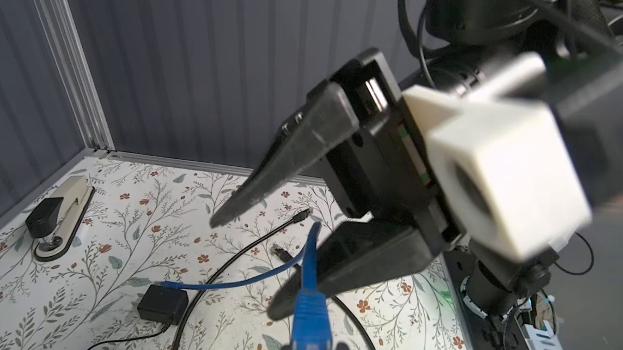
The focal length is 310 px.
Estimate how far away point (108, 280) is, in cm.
43.8
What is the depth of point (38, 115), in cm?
57.6
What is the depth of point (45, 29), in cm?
56.8
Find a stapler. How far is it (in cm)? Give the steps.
Pixel: (54, 218)
Edge pixels: (35, 258), (75, 175)
Apparent size = √((75 − 35)² + (258 − 175)²) = 92 px
Actual size ≈ 13.7 cm
Distance from the camera = focal length × actual size / apparent size = 310 × 13.7 / 92 = 46.2 cm
